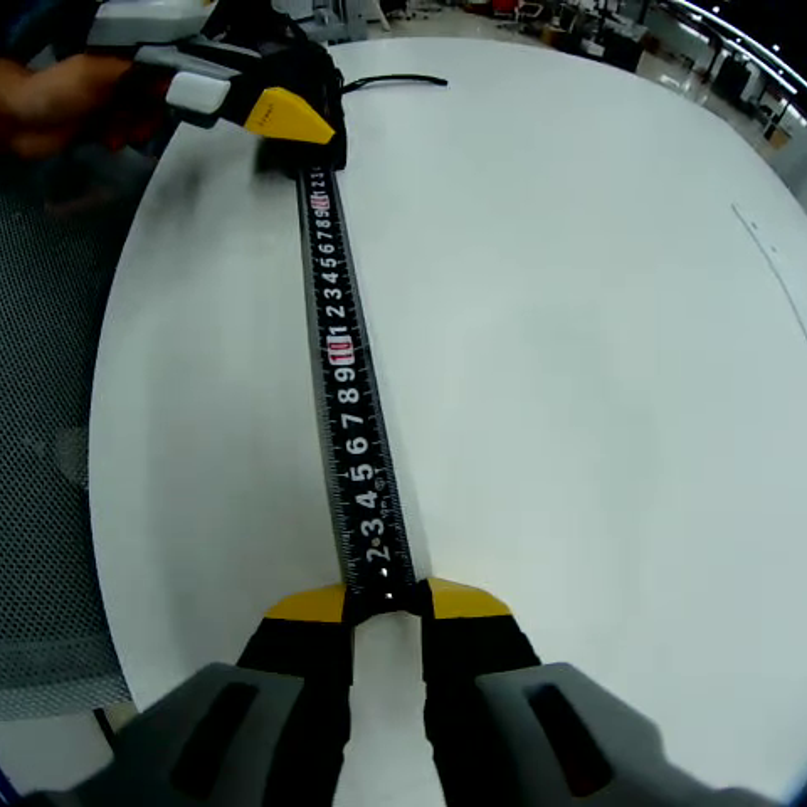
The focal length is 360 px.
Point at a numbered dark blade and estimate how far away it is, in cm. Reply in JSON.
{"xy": [360, 478], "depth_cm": 12.3}
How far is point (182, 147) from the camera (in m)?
0.23
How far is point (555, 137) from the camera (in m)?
0.21
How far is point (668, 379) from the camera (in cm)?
14.7
